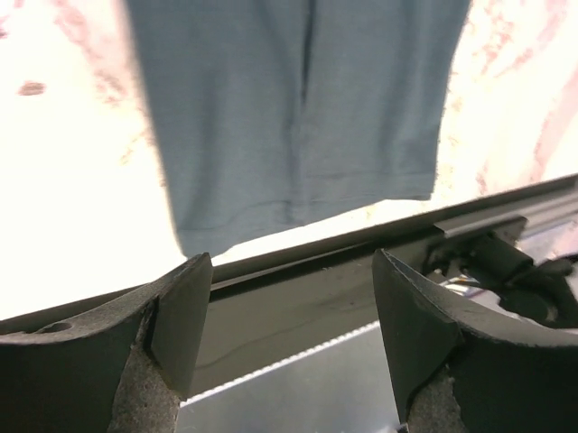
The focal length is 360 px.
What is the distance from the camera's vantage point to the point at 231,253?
28.4 cm

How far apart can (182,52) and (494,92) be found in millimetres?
298

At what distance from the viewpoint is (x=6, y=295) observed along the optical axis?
8.43 inches

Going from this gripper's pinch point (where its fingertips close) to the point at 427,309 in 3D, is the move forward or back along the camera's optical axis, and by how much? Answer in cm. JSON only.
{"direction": "back", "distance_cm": 6.1}

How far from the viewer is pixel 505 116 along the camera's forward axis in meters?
0.371

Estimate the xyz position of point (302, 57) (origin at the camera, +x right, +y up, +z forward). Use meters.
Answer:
(0.006, 0.106, 0.231)

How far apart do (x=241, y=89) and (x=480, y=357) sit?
20.1 centimetres

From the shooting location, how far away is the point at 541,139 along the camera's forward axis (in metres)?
0.430

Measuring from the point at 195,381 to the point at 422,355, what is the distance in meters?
0.295

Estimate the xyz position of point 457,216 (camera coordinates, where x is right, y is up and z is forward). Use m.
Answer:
(0.201, 0.001, 0.433)

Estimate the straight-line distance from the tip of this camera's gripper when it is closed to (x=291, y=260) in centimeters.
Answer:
17.5

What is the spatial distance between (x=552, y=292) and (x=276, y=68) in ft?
1.197

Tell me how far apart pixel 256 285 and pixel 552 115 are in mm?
399

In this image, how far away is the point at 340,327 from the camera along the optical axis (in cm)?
41.2

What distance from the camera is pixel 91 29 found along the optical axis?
170mm

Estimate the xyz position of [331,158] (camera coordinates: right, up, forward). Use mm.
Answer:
(30, 48, 284)

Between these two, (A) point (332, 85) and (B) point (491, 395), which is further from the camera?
(A) point (332, 85)

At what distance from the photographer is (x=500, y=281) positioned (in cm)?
42.3

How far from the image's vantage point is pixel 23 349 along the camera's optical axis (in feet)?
0.156

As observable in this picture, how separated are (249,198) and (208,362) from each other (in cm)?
16.8

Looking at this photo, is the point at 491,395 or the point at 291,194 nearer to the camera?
the point at 491,395

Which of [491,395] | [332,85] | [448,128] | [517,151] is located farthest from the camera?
[517,151]

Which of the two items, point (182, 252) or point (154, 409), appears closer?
point (154, 409)

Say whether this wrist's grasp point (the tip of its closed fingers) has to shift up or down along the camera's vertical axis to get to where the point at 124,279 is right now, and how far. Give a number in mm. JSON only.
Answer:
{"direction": "down", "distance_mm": 25}

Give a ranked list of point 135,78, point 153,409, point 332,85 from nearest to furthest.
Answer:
point 153,409
point 135,78
point 332,85

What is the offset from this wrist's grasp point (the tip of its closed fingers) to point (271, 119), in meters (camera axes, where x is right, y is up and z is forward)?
(-0.014, 0.086, 0.092)

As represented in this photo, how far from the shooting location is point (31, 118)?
0.577ft
